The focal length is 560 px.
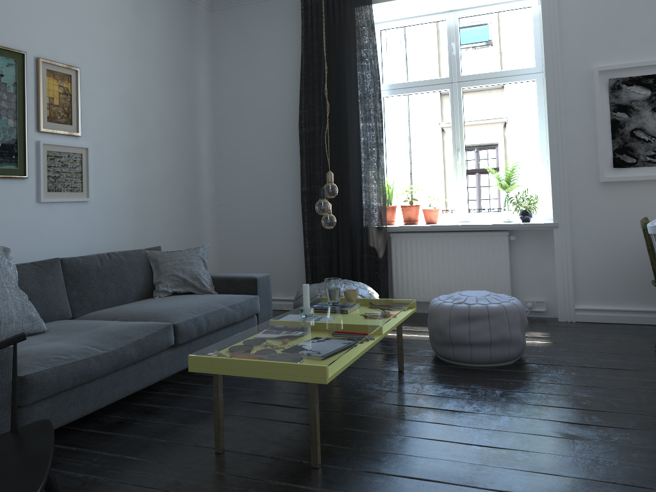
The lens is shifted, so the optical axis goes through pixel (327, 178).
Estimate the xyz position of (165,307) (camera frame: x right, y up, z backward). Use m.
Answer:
(-0.98, -0.78, -3.40)

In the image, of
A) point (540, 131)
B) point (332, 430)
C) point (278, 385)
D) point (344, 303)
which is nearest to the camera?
point (332, 430)

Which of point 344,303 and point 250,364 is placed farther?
point 344,303

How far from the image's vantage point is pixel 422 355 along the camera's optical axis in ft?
11.8

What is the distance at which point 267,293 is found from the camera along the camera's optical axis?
4.12 meters

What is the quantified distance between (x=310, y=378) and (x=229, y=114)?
392cm

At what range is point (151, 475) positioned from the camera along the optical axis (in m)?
2.10

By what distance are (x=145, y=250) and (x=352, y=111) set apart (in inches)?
82.0

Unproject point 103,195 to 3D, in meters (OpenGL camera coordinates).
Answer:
(-1.69, -0.12, -4.24)

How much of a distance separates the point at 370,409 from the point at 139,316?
4.78 feet

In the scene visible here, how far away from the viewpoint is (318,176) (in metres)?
5.05

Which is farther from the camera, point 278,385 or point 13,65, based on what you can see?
point 13,65

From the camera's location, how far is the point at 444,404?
2.72 m

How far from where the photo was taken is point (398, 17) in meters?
5.44

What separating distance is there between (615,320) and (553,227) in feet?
2.68

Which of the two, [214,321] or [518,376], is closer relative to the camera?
[518,376]

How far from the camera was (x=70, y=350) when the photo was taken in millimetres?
2535

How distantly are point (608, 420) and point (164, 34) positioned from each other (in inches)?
172

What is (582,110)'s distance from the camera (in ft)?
14.5

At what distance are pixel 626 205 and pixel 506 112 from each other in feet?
4.31

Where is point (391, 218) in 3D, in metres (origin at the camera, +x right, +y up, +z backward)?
(0.58, -0.37, -5.15)

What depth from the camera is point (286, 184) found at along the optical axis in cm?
536

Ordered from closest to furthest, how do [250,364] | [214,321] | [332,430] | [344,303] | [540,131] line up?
1. [250,364]
2. [332,430]
3. [214,321]
4. [540,131]
5. [344,303]
